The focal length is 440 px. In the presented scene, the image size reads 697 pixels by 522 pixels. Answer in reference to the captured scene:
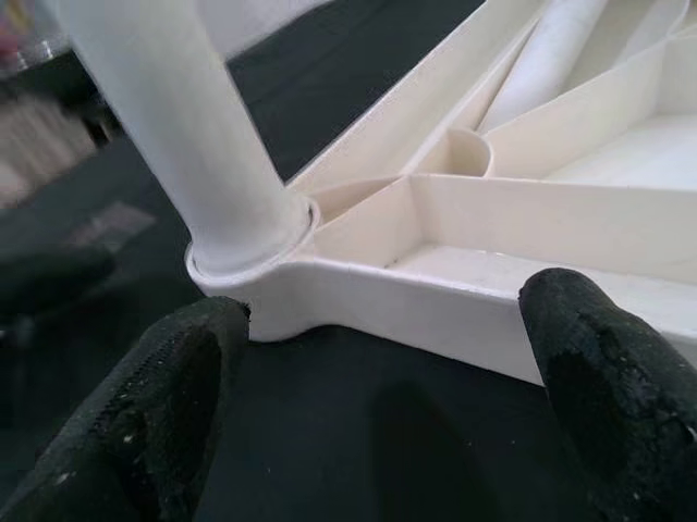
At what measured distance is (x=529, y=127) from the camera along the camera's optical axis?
0.186 metres

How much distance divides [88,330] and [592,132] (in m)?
0.247

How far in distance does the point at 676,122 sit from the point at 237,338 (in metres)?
0.212

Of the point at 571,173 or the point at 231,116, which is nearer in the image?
the point at 231,116

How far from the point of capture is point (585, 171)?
0.185 m

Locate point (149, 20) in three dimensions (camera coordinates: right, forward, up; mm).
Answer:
(-52, 114, 62)

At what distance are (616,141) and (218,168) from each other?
0.172 metres

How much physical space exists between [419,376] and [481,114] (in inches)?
5.51

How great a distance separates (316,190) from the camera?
0.177m

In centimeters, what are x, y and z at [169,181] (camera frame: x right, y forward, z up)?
(-5.7, 13.9, 2.4)

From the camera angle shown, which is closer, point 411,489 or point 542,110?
point 411,489

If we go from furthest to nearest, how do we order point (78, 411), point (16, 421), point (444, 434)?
point (16, 421) > point (444, 434) > point (78, 411)

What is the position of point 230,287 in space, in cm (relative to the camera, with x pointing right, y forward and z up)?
(-4.1, 15.2, -1.1)

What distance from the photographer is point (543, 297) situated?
8.6 cm

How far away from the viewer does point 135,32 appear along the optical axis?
11.3 cm

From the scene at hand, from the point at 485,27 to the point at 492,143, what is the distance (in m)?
0.121

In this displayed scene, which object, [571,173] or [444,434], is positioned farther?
[571,173]

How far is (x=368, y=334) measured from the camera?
15.8 centimetres

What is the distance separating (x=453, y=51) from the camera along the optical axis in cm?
24.1

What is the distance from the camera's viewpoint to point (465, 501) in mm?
108

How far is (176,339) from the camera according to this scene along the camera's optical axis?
0.239 ft

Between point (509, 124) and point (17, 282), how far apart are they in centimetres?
22.9

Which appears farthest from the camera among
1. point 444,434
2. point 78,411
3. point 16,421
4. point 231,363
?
point 16,421
